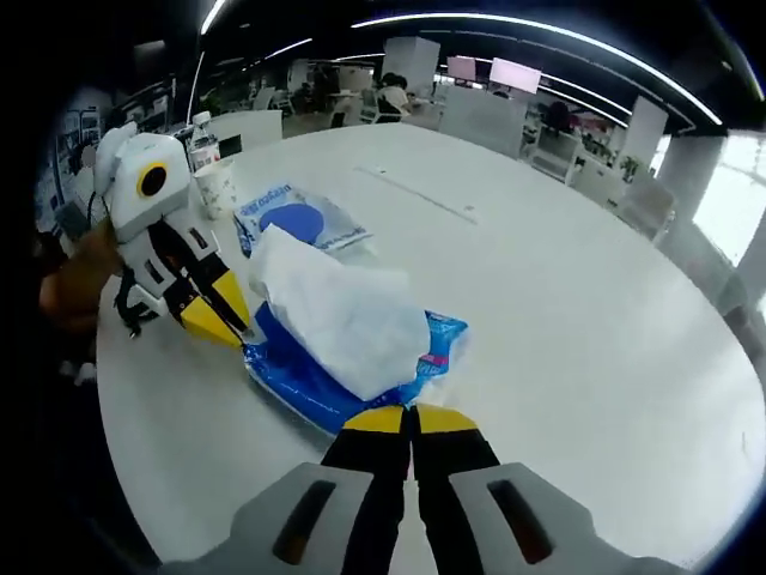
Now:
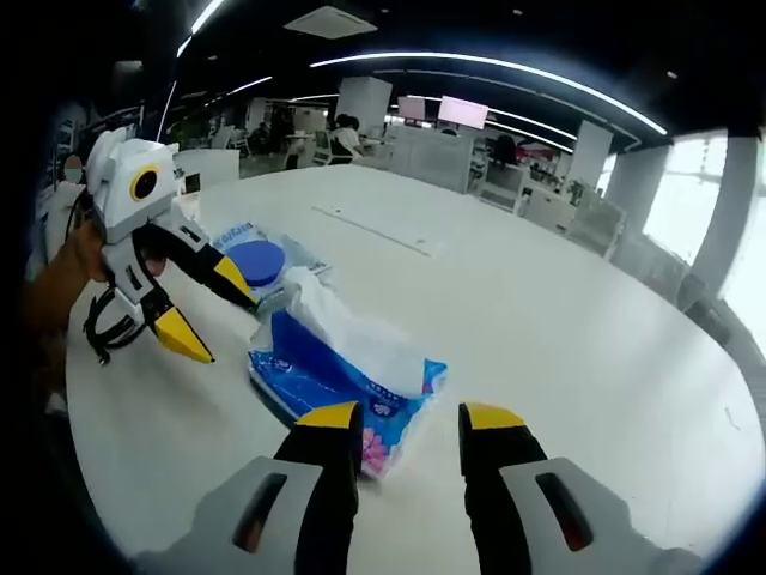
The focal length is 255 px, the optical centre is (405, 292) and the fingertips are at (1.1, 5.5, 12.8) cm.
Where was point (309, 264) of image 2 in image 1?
[348, 229]
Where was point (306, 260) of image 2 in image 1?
[346, 226]
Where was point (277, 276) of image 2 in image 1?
[313, 241]
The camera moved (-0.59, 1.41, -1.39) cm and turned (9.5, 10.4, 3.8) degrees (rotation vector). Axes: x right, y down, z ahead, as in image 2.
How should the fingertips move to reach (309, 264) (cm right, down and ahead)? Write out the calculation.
Match in image 1: (348, 229)
Lens distortion: too large to triangulate
Depth by eye ≈ 29.3 cm
Right of the camera ≈ -11.7 cm
Down from the camera ≈ -3.5 cm
Offset = (right, down, depth) − fingertips = (-11.7, -3.5, 29.3) − (1.1, 5.5, 12.8) = (-12.8, -9.0, 16.5) cm
Would closing now pinch that exact spot? no
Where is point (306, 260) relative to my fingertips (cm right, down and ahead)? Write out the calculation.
Match in image 1: (346, 226)
Lens distortion: too large to triangulate
Depth by eye ≈ 29.9 cm
Right of the camera ≈ -12.2 cm
Down from the camera ≈ -4.0 cm
Offset = (right, down, depth) − fingertips = (-12.2, -4.0, 29.9) − (1.1, 5.5, 12.8) = (-13.3, -9.5, 17.1) cm
Would closing now pinch that exact spot? no
